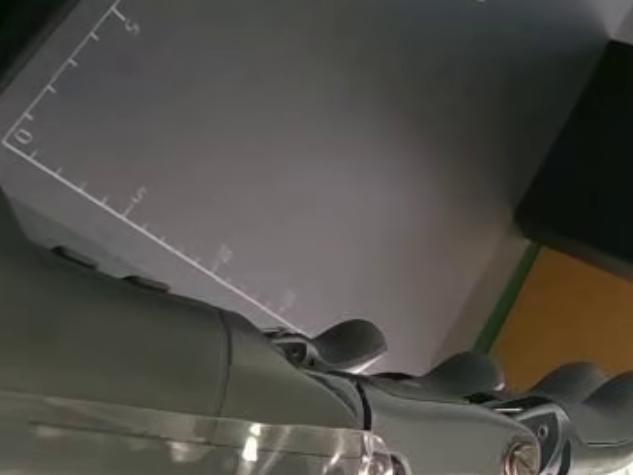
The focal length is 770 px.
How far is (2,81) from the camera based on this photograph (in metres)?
0.231

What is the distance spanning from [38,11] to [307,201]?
134 millimetres

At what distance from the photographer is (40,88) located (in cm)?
23.7

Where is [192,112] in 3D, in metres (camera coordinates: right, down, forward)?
(-0.041, -0.043, 0.275)

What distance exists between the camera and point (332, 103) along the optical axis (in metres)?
0.322

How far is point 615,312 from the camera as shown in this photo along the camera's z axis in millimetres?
564

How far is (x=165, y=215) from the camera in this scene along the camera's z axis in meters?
0.283

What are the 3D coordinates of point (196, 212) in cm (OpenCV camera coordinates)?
(-4.1, -1.0, 29.2)

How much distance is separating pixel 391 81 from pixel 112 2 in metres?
0.140

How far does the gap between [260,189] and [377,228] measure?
0.276 feet

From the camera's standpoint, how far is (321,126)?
32.3 centimetres

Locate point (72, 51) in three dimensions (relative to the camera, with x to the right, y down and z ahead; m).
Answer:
(-0.069, -0.055, 0.239)

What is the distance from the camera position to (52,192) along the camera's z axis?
0.251m

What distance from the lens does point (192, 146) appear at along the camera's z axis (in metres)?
0.280

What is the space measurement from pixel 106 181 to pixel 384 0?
0.454 feet

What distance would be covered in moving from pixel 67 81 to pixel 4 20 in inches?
0.92

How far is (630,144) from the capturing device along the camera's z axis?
18.11 inches

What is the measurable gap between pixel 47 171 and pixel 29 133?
0.013 metres
